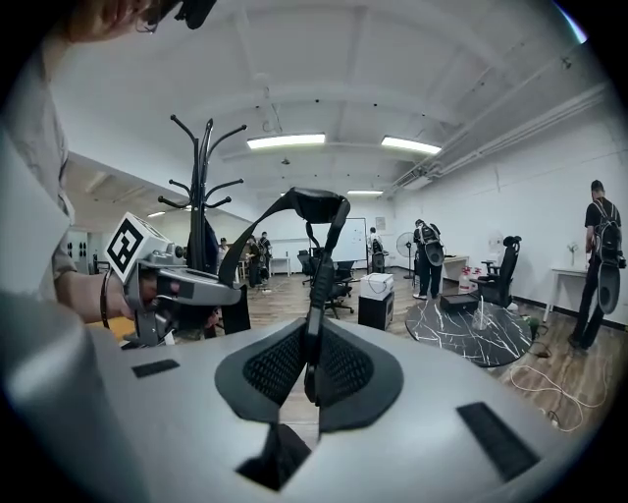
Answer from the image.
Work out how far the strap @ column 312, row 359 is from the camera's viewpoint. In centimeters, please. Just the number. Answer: 9.9
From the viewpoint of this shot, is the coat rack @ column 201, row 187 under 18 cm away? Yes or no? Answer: No
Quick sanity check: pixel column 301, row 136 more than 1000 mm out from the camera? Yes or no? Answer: Yes
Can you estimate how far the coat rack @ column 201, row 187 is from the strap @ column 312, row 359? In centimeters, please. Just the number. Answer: 61.3
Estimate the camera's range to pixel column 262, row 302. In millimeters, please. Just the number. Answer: 3086
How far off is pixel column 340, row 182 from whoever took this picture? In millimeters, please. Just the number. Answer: 5020
